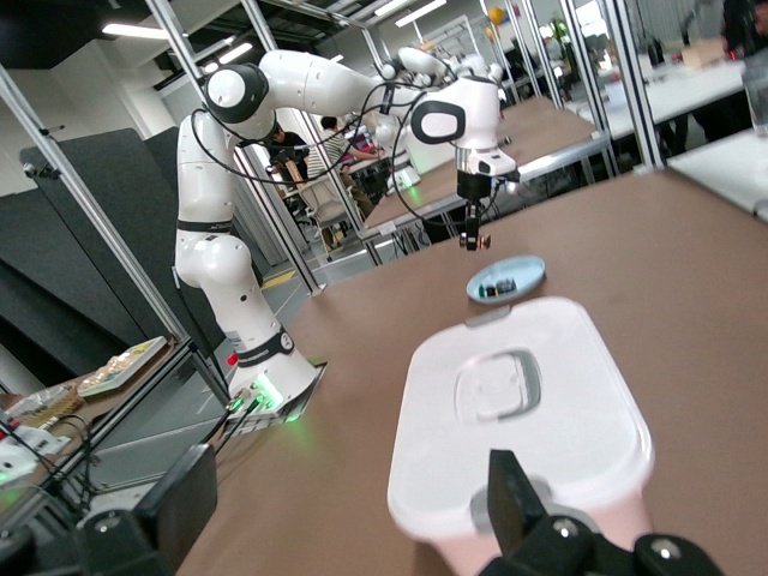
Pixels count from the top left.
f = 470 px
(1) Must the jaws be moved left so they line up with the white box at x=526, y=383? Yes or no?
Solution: no
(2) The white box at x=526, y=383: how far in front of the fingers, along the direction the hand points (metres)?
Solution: 0.31 m
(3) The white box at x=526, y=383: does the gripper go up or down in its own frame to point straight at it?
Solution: down
